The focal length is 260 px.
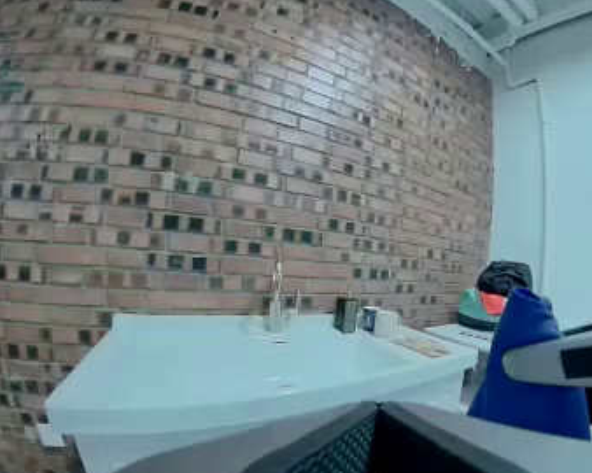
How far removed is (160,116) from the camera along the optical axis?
0.846 meters

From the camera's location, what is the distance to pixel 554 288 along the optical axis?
95.9 centimetres

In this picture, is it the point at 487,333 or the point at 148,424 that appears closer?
the point at 148,424

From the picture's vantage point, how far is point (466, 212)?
1.303m

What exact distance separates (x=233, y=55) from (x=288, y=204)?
0.597 metres

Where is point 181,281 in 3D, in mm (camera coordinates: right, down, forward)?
(-373, 136, 853)

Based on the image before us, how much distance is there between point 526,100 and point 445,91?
2.025 ft

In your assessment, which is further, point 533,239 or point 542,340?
point 533,239

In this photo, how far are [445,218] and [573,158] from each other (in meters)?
0.859

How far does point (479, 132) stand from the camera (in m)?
1.383

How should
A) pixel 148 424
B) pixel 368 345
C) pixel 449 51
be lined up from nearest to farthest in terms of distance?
pixel 148 424 → pixel 368 345 → pixel 449 51

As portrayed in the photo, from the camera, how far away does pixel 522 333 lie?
12.6 cm

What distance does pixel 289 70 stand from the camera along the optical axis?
3.254 ft

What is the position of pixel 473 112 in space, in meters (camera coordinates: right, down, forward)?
(1.075, -0.836, 1.371)

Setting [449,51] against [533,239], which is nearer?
[533,239]

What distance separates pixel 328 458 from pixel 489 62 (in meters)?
2.455

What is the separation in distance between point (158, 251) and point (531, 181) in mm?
1877

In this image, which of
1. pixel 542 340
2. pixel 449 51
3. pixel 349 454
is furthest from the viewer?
pixel 449 51

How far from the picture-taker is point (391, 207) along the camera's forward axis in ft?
3.690

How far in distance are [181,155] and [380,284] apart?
0.910 meters

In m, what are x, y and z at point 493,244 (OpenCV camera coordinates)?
(1.227, 0.025, 1.362)

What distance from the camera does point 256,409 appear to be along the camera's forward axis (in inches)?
15.97

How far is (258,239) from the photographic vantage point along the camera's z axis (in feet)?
3.076
